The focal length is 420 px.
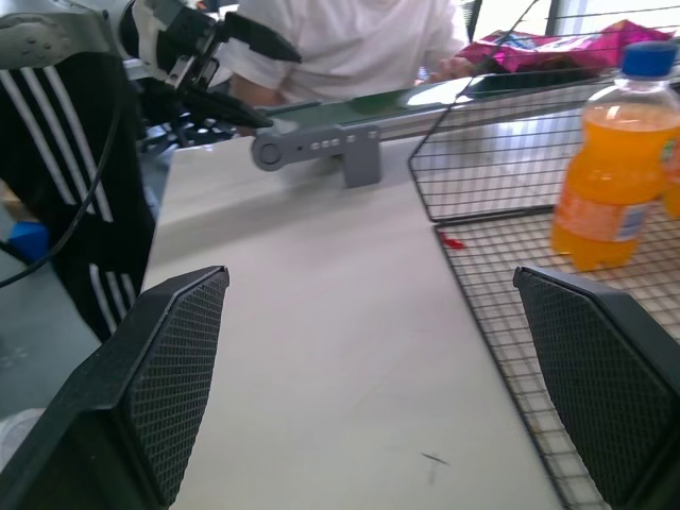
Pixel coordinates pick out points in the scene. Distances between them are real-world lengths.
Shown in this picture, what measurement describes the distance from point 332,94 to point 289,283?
62.4cm

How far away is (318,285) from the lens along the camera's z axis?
0.352 m

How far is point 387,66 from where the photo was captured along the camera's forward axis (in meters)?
0.869

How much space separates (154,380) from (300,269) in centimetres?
30.9

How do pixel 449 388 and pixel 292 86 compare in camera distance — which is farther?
pixel 292 86

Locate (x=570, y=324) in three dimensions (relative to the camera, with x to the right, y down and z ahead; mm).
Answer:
(44, 13, 78)

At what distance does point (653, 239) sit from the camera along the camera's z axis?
352 millimetres

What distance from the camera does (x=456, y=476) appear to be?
0.218 metres

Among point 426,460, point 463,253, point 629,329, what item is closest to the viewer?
point 629,329

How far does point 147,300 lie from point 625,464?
0.082 meters

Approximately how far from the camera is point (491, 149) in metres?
0.533

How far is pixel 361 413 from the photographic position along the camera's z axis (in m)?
0.253

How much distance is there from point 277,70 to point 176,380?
85.0cm

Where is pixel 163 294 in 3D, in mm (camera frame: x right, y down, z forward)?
(-31, 7, 75)

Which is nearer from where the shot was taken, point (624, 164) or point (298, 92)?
point (624, 164)

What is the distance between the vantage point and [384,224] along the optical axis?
416 mm

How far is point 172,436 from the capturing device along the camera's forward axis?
0.068 meters

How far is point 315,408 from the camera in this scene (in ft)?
0.848

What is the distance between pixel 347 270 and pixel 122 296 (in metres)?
0.584

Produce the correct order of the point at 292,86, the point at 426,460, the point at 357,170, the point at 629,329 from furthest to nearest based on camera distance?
the point at 292,86, the point at 357,170, the point at 426,460, the point at 629,329

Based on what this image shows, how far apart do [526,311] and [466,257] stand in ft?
0.896

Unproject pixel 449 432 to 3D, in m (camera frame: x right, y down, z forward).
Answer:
(0.064, 0.102, 0.237)

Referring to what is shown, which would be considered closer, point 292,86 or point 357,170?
point 357,170
